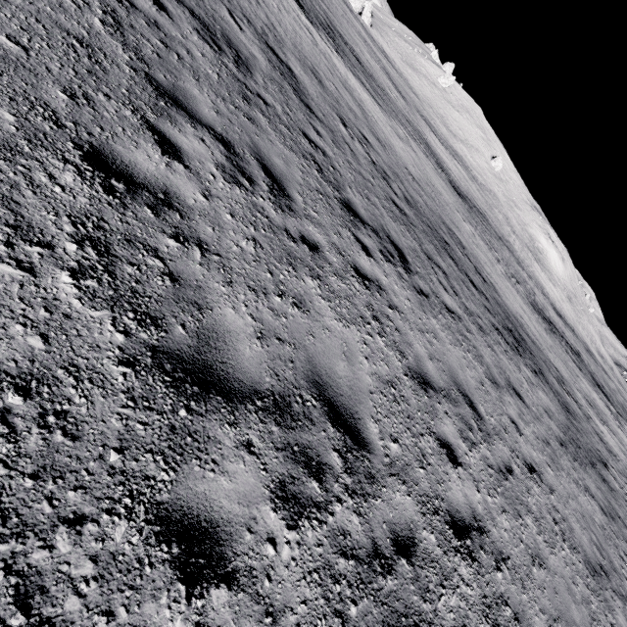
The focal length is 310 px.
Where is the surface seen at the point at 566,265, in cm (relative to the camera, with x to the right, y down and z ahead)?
(6281, -1203, 7775)

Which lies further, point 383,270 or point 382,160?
point 382,160

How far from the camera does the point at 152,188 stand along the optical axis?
10.8 feet

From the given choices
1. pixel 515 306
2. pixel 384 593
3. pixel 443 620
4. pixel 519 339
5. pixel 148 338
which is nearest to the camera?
pixel 148 338

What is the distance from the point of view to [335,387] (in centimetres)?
378

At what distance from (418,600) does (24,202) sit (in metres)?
4.86

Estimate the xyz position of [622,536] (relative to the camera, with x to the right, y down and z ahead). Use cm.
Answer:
(933, 673, 946)

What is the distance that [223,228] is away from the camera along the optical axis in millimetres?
3793

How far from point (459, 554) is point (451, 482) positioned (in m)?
0.87

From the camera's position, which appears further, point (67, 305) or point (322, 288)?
point (322, 288)

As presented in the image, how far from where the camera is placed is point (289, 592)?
2270 mm

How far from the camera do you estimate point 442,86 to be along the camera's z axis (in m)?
75.9

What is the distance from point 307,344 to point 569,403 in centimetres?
1667

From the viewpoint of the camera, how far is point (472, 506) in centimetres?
457

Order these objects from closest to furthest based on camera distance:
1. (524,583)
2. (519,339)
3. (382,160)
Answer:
(524,583) < (382,160) < (519,339)

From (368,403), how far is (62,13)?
5.94 metres

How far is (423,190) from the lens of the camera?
639 inches

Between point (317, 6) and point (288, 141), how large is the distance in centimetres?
2951

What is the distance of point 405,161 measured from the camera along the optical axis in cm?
1684

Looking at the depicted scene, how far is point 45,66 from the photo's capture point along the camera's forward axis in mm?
3092

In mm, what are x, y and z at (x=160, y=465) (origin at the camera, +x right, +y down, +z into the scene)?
(-1022, 1016, 2090)

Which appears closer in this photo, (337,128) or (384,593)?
(384,593)

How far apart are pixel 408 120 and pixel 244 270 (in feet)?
118
